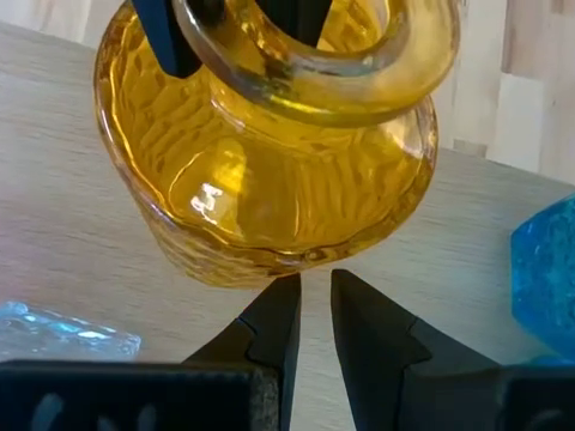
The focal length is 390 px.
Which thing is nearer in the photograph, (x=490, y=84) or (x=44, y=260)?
(x=44, y=260)

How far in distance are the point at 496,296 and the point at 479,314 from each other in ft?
0.038

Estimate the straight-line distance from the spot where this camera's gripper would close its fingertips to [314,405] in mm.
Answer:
76

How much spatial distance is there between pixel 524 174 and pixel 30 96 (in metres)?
0.221

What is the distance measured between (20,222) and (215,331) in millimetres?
88

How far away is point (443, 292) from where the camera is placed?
0.172 m

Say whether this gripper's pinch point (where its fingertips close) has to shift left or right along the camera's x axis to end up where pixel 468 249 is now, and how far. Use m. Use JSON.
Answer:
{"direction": "right", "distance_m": 0.073}

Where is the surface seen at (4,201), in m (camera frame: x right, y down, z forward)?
(-0.112, -0.005, 0.150)

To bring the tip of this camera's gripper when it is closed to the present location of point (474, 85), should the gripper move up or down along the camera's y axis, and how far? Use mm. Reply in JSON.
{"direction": "up", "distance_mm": 137}

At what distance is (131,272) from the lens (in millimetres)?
154

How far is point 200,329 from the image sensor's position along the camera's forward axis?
15.6 cm

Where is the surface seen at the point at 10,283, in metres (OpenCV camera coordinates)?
(-0.107, 0.026, 0.147)

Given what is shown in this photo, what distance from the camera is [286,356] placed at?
6.2 centimetres

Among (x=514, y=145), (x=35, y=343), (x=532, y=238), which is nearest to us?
(x=35, y=343)

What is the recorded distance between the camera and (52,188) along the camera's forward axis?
15.4 centimetres

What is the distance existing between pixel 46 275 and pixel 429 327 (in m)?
0.144

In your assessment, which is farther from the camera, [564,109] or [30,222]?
[564,109]

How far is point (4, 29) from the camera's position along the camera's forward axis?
158mm

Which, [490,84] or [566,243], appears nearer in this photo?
[566,243]

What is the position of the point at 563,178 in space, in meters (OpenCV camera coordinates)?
(0.250, -0.033, 0.350)

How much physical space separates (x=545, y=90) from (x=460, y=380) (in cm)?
40.5

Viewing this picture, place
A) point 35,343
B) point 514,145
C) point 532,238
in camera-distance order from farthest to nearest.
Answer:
point 514,145
point 532,238
point 35,343

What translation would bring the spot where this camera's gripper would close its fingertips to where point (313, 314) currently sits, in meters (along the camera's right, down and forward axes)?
(0.002, 0.022, 0.053)

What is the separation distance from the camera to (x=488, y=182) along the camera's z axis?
0.590 feet

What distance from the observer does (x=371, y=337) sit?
7.1 cm

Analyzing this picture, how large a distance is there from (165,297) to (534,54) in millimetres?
392

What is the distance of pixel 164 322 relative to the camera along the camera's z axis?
0.154 m
